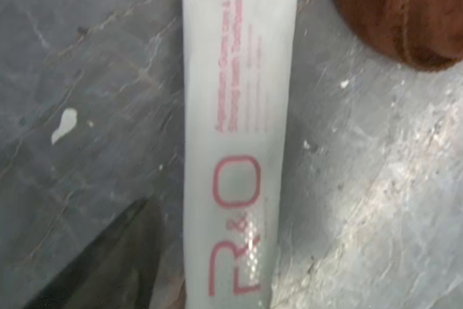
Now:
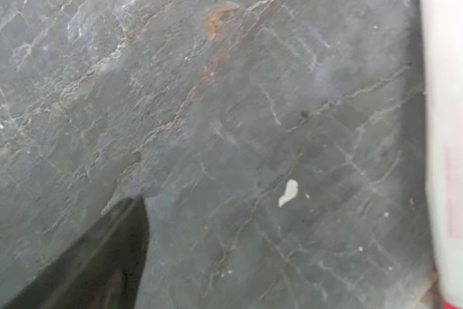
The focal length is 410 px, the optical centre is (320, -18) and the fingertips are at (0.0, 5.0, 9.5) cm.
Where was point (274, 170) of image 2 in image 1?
[42, 102]
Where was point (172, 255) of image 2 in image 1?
out of view
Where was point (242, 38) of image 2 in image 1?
out of view
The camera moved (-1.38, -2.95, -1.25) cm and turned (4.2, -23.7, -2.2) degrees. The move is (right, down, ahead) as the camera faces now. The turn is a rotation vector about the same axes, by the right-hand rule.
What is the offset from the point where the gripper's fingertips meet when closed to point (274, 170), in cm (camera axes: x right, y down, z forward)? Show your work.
Same point in image 1: (42, 102)
Lens distortion: small, but non-square pixels can throw off triangulation
Depth ≈ 18.2 cm
Right of the camera ≈ -2.1 cm
Down from the camera ≈ 7.8 cm
From the fingertips = (right, down, depth) - fingertips = (-2.1, 7.8, 18.2) - (0.0, 5.0, 9.5) = (-2.1, 2.8, 8.7) cm
Between the fingers? no
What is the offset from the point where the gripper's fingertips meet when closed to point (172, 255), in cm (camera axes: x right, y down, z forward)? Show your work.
Same point in image 1: out of view, so can't triangulate
Depth ≈ 18.0 cm
Right of the camera ≈ -6.5 cm
Down from the camera ≈ 11.2 cm
From the fingertips = (right, down, depth) - fingertips = (-6.5, 11.2, 18.0) - (0.0, 5.0, 9.5) = (-6.5, 6.2, 8.5) cm
Between the fingers? no
